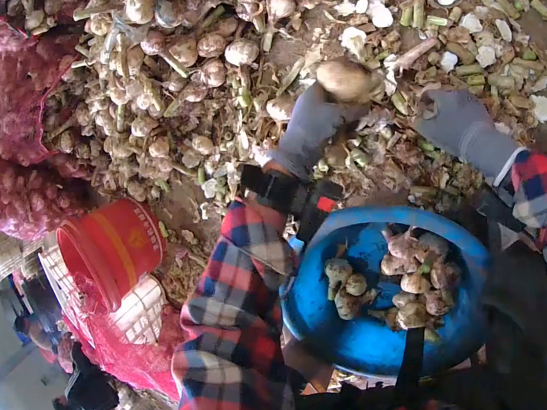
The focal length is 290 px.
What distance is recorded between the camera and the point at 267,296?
0.28m

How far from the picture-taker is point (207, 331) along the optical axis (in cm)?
23.4

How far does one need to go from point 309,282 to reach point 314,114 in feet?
1.10

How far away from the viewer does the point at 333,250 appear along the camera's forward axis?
51.8cm

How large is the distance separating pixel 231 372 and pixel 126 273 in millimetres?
533

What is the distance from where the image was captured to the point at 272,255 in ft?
0.87

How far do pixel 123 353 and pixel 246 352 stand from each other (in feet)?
2.47

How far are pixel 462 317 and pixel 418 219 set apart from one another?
10.63 inches

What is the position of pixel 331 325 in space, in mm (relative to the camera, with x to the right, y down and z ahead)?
(103, 238, 529)

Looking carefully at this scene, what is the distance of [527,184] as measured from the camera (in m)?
0.18

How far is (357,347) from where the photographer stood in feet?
1.68

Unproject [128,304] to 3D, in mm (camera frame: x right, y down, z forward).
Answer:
(-461, 295, 766)

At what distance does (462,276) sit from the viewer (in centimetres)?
41.2

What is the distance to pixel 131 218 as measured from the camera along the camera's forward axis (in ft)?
2.28

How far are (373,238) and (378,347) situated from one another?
23.7 cm

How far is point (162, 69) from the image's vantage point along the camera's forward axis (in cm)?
45.5

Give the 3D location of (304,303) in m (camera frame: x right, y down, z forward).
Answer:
(0.051, 0.185, 0.522)
